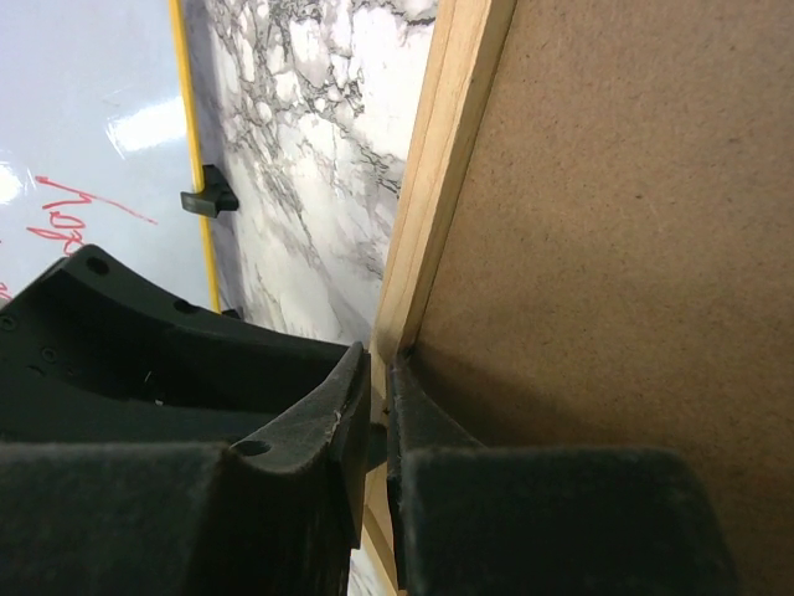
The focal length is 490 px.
Straight-line range from the fingertips to the board at (94, 154): 32.9 cm.
